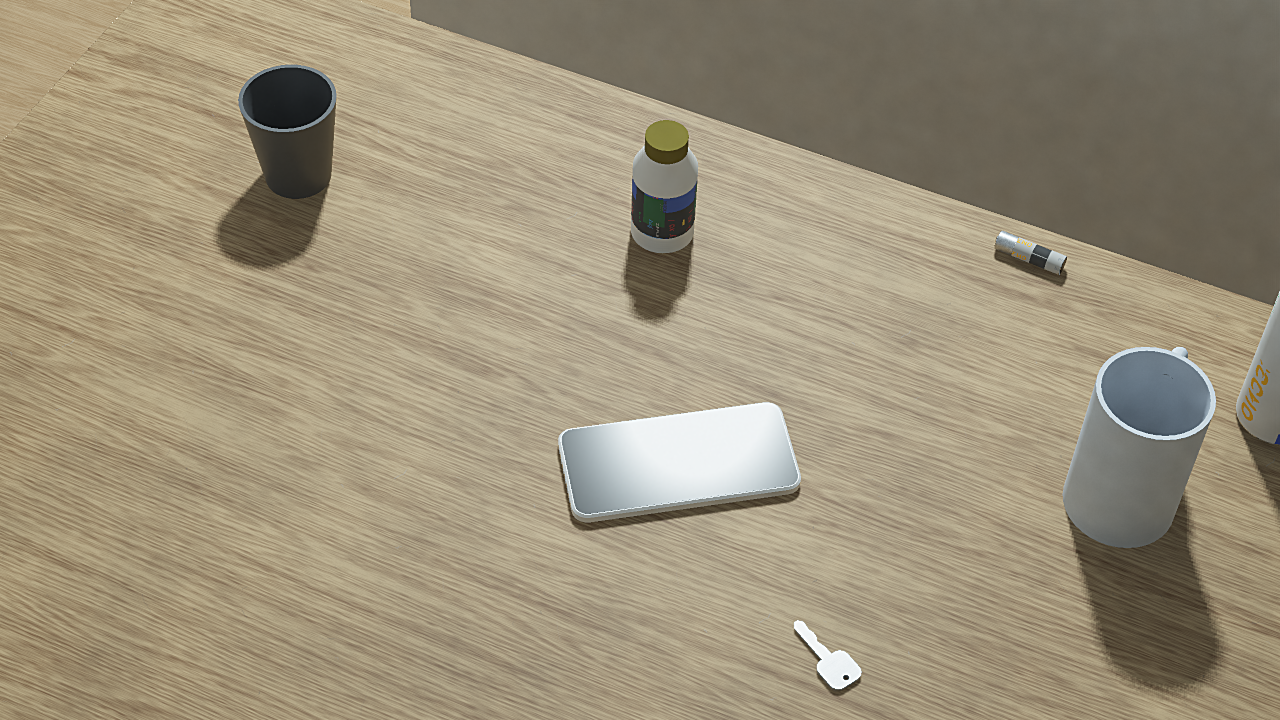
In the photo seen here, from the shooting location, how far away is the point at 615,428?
4.556ft

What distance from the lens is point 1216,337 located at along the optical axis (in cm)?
146.3

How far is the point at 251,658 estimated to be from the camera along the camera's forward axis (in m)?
1.28

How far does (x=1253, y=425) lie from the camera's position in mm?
1397

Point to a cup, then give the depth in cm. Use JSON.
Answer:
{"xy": [290, 107], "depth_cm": 152.4}

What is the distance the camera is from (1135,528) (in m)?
1.33

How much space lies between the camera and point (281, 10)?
165.4 centimetres

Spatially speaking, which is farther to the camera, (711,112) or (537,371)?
(711,112)

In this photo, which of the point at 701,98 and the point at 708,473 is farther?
the point at 701,98

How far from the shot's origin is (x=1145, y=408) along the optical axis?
134.6cm

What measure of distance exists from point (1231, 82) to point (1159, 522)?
0.61 meters

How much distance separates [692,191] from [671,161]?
3.5 cm

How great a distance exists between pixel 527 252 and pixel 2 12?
179.1cm

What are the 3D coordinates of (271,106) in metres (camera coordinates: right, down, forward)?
(-0.265, -0.183, 1.517)

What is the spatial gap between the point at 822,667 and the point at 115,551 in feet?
1.47

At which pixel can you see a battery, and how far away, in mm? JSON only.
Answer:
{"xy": [1030, 252], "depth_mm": 1492}

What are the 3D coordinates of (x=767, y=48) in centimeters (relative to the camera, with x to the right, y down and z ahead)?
(12.2, -29.7, 201.0)

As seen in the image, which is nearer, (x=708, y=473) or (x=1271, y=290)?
(x=708, y=473)

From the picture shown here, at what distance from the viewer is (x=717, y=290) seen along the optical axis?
1.48 metres
